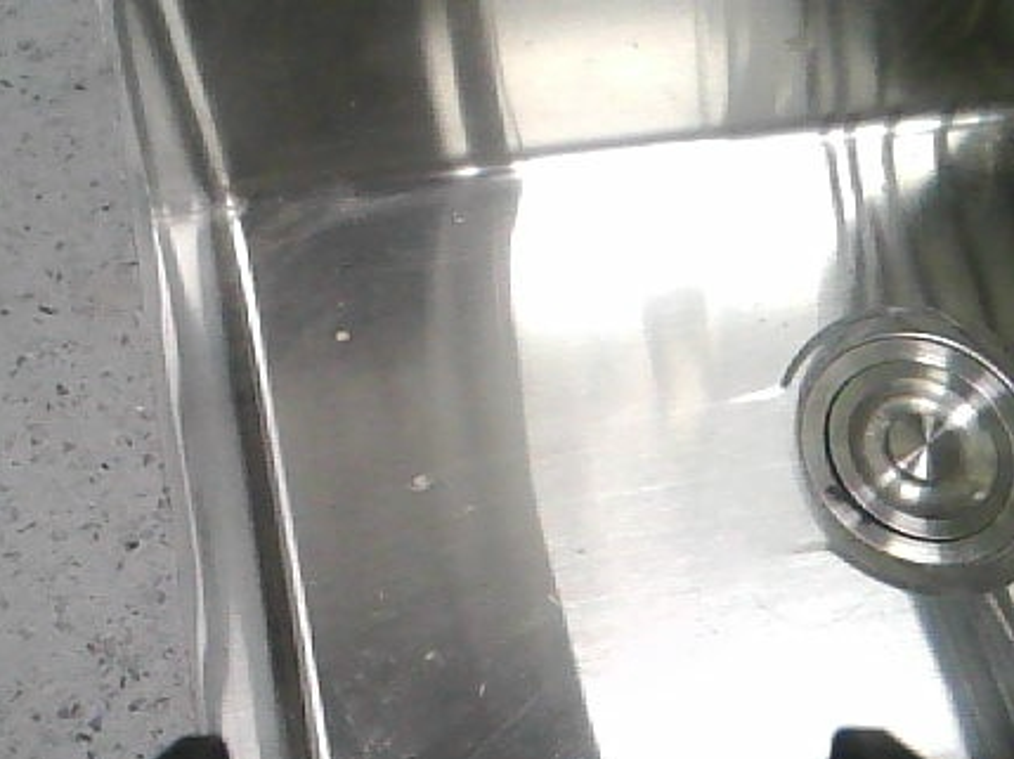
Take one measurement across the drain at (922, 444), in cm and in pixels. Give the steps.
Real size ≈ 13.1 cm
Edge pixels: (886, 310), (961, 587)
Size in the image = √((961 − 886)² + (587 − 310)²) = 287 px
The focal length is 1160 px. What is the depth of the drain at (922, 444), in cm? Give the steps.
Distance = focal length × real size / size in the image = 1160 × 13.1 / 287 = 52.9 cm
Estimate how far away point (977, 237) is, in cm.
55.0
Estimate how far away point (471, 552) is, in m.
0.47
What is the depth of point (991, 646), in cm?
48.7
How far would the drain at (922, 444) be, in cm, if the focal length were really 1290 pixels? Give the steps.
Distance = focal length × real size / size in the image = 1290 × 13.1 / 287 = 58.9 cm
